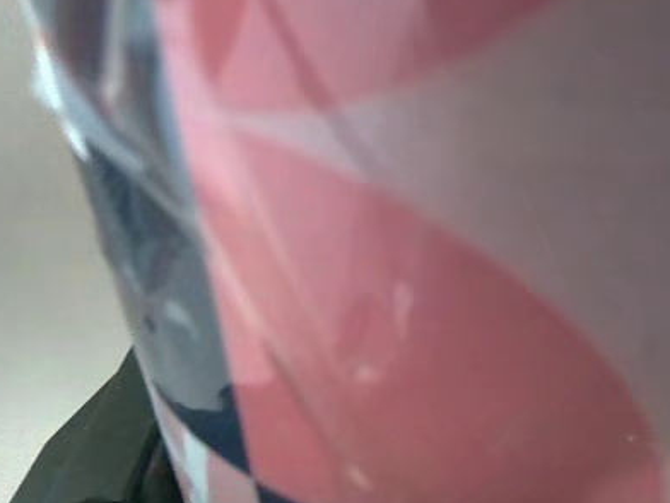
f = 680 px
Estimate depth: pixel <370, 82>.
42 millimetres or so.

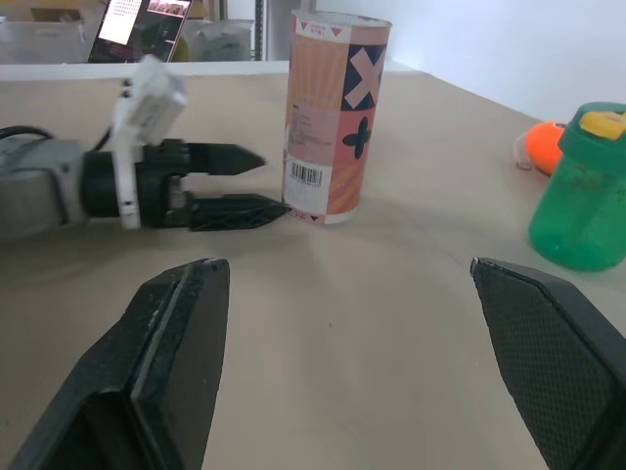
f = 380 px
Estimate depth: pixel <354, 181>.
286 millimetres or so.

